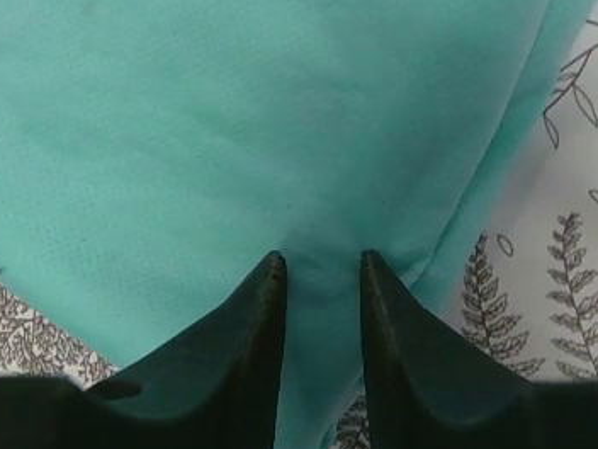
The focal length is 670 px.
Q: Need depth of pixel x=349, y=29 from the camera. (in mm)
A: 142mm
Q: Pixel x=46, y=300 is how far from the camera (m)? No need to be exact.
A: 0.18m
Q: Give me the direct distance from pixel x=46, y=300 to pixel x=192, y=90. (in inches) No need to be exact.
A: 3in
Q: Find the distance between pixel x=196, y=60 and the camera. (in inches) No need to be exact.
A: 6in
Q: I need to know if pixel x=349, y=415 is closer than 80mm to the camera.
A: no
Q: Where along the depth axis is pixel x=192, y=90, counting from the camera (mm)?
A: 156mm
